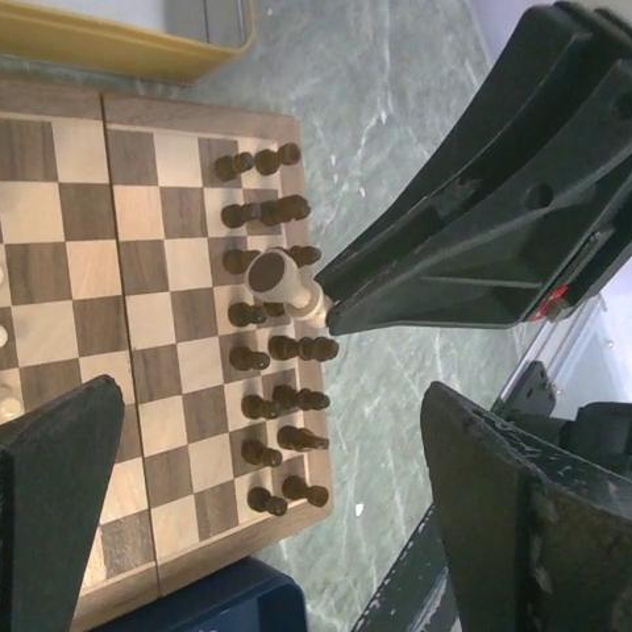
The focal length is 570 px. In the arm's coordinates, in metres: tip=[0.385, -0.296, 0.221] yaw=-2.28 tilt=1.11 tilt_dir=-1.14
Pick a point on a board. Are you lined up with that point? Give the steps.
Board: pixel (102, 229)
Spot straight below the gripper: (50, 367)
Offset right in the image ≈ 0.023 m
Offset up in the image ≈ 0.076 m
Image right, in the arm's axes = (cos(yaw), sin(yaw)) = (cos(-2.28), sin(-2.28)) = (-0.651, -0.759)
Image up, in the arm's axes = (-sin(yaw), cos(yaw)) = (0.759, -0.651)
Move = offset right × image right + offset up × image up = 0.023 × (-0.651, -0.759) + 0.076 × (0.759, -0.651) = (0.043, -0.067) m
Goal = tip + move = (0.385, -0.296) + (0.043, -0.067) = (0.428, -0.363) m
Distance to move = √(0.043² + (-0.067)²) = 0.080 m
Lined up (within 0.02 m)? 0.080 ≥ 0.02, so no
